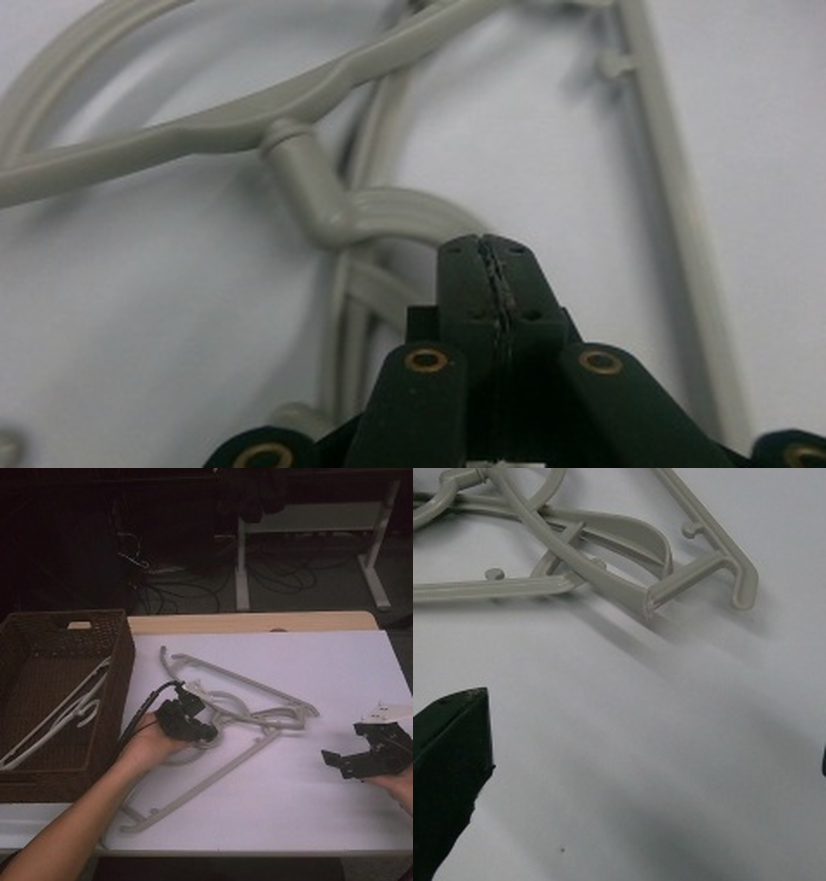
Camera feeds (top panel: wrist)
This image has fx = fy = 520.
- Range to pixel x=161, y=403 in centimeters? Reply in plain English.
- Pixel x=161, y=403 lies at roughly 12.0 centimeters from the camera.
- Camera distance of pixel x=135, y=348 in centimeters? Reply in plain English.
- From the look of it, pixel x=135, y=348 is 12.4 centimeters from the camera.
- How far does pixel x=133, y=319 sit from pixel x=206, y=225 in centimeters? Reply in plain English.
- The 3D distance between pixel x=206, y=225 and pixel x=133, y=319 comes to 2.8 centimeters.
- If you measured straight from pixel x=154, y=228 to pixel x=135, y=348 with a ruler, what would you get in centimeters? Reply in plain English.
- The distance from pixel x=154, y=228 to pixel x=135, y=348 is 3.0 centimeters.
